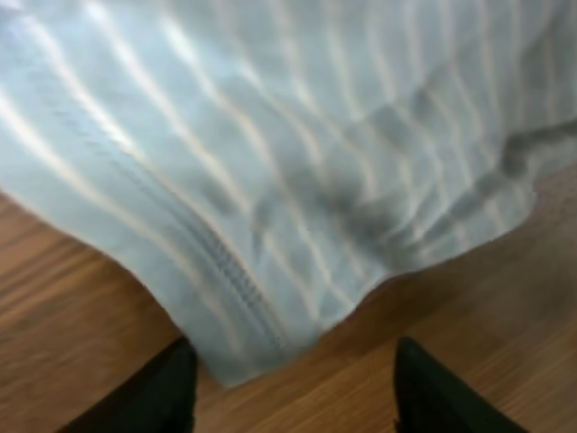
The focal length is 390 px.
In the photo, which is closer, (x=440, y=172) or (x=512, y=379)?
(x=440, y=172)

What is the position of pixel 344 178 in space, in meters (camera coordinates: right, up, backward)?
(0.015, 0.010, -0.102)

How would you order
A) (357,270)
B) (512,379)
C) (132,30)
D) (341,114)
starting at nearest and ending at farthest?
(132,30), (341,114), (357,270), (512,379)

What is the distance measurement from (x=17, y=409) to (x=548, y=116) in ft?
0.553

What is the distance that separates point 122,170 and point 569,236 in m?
0.160

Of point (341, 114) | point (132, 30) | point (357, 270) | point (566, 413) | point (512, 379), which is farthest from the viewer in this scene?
point (566, 413)

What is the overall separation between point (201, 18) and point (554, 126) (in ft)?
0.362

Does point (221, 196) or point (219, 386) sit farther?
point (219, 386)

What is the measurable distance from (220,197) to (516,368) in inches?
6.64

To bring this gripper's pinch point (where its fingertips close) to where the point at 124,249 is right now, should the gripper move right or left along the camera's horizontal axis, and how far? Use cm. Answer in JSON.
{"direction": "left", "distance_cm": 3.9}

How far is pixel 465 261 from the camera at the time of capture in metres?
0.133

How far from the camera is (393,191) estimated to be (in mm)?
109

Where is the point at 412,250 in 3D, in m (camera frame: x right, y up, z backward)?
(0.039, -0.011, -0.122)

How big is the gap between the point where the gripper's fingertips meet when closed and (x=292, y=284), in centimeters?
2.1

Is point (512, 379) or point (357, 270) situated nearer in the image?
point (357, 270)

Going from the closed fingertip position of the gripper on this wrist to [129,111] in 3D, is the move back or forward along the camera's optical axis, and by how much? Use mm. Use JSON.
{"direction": "back", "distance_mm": 17}

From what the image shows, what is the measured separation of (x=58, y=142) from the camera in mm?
76

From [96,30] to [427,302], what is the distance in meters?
0.123

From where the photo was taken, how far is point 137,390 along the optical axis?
0.220 ft

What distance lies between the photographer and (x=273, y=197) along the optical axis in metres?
0.097

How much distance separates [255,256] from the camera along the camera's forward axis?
103 millimetres

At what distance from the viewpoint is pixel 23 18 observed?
2.62 inches

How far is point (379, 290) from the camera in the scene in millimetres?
124

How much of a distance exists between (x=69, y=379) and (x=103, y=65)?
77mm

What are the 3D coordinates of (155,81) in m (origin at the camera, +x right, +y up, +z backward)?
(-0.026, 0.027, -0.077)

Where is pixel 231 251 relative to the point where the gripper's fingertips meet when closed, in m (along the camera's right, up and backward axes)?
(-0.016, 0.025, -0.004)

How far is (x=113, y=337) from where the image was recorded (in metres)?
0.099
